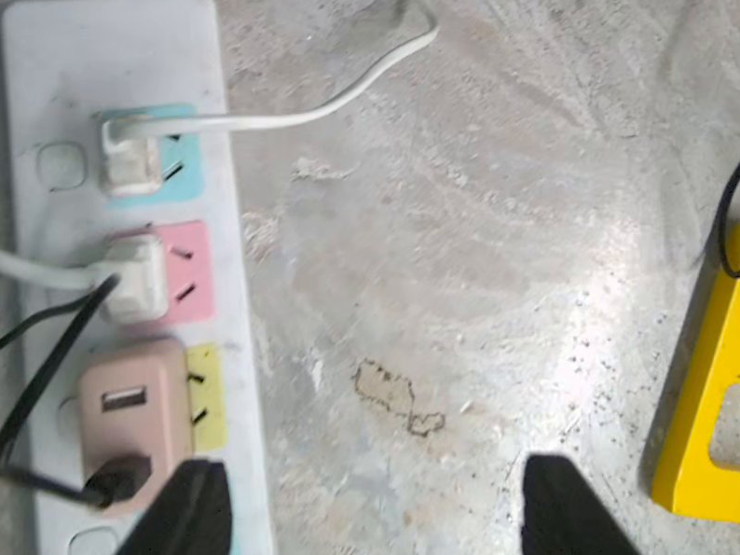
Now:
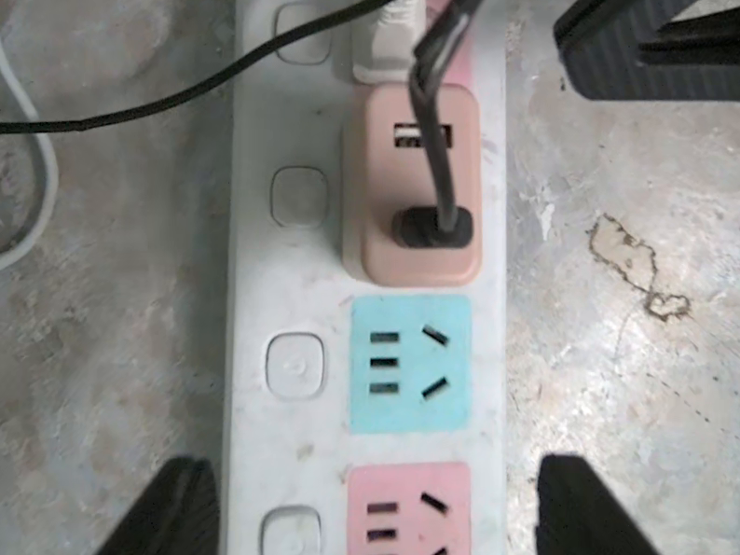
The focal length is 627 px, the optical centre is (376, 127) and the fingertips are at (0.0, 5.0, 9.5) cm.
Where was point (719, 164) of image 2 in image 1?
[457, 299]
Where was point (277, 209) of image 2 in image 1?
[64, 433]
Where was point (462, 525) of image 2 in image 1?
out of view
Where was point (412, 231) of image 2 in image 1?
[97, 491]
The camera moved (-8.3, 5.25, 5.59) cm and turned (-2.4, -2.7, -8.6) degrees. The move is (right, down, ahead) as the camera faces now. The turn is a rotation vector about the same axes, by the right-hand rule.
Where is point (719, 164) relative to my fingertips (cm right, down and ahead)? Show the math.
Match in image 1: (457, 299)
Lens distortion: small
With the camera's turn undone = (457, 299) rotated by (2.4, 2.7, 8.6) degrees = (461, 284)
Disparity in x = 461 - 719 = -258 px
Pixels from centre = 461 - 376 = 85 px
Depth = (focal length * move right - pixels from centre * move ahead) / disparity = (627 * (-8.3) - 85 * 5.59) / (-258) = (-5204.1 - 475.15) / (-258) = -5679.25 / (-258) = 22.0 cm
Right of the camera = (x - centre x) * depth / focal length = (719 - 376) * 22.0 / 627 = 12.0 cm
Down from the camera = (y - centre y) * depth / focal length = (164 - 127) * 22.0 / 627 = 1.3 cm
From the fingertips = (right, down, depth) - fingertips = (12.0, 1.3, 22.0) - (0.0, 5.0, 9.5) = (12.0, -3.7, 12.5) cm
Between the fingers? no
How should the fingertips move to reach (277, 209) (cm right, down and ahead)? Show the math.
Match in image 1: (64, 433)
Lens distortion: small
With the camera's turn undone = (64, 433) rotated by (2.4, 2.7, 8.6) degrees = (67, 349)
Disparity in x = 67 - 277 = -210 px
Pixels from centre = 67 - 376 = -309 px
Depth = (focal length * move right - pixels from centre * move ahead) / disparity = (627 * (-8.3) - (-309) * 5.59) / (-210) = (-5204.1 - (-1727.31)) / (-210) = -3476.79 / (-210) = 16.6 cm
Right of the camera: about -2.6 cm
Down from the camera: about 2.0 cm
From the fingertips = (right, down, depth) - fingertips = (-2.6, 2.0, 16.6) - (0.0, 5.0, 9.5) = (-2.6, -3.0, 7.1) cm
Between the fingers? no
